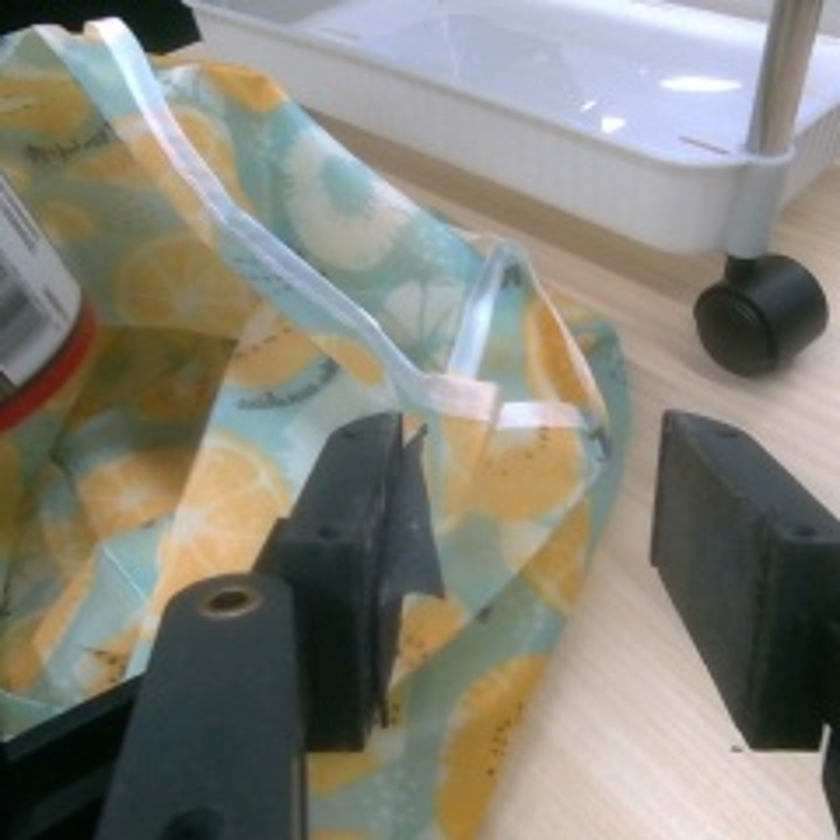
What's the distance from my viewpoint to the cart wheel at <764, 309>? 24.1 centimetres
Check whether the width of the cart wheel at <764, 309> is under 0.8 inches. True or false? false
